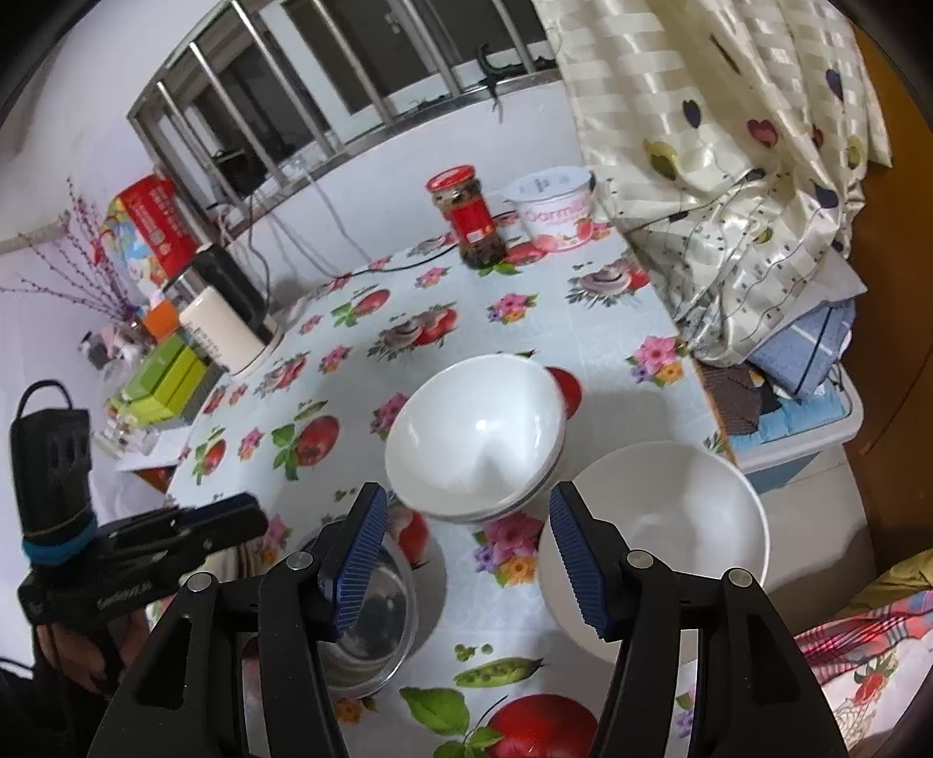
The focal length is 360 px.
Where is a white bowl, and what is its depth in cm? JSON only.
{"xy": [477, 438], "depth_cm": 24.3}
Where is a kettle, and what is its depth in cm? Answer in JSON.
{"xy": [221, 309], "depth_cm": 50.0}
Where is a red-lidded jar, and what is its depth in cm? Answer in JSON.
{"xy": [455, 190], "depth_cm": 37.6}
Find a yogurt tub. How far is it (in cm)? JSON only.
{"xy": [552, 201], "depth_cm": 36.2}
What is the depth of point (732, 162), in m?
0.31
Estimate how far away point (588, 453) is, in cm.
24.1
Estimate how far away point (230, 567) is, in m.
0.26
